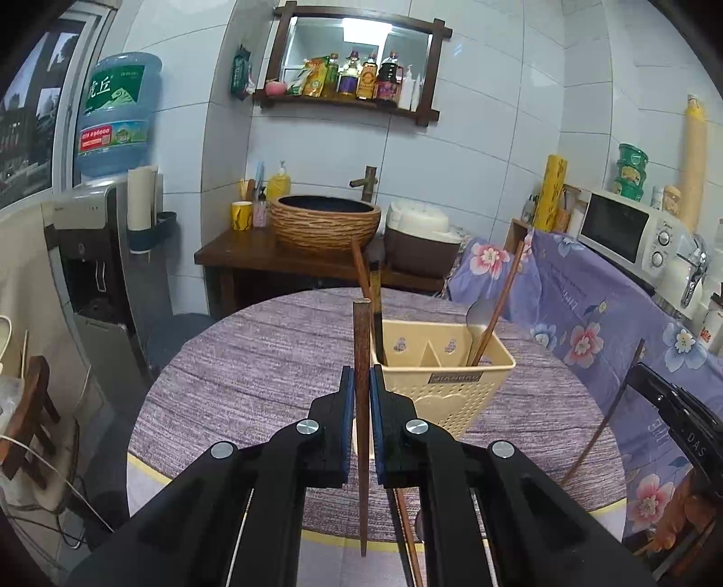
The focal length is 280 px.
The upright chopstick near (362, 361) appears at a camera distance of 0.111 m.
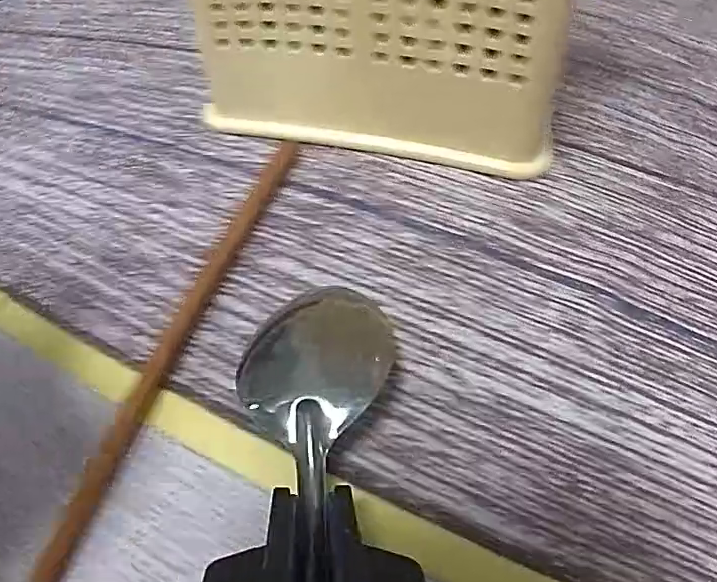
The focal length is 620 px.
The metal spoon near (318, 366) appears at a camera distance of 0.146 m.
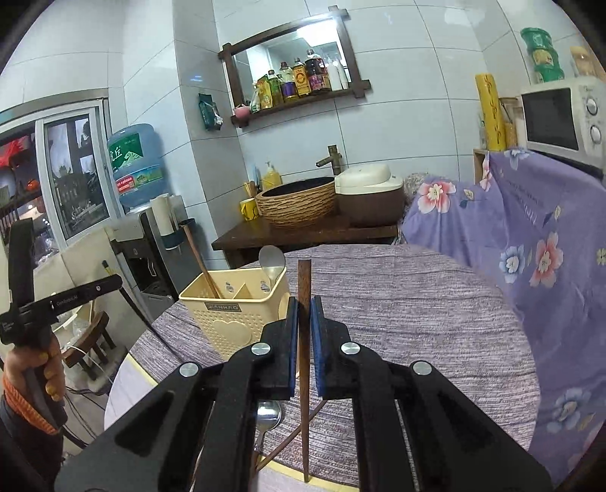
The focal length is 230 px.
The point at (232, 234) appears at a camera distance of 1.060 m.
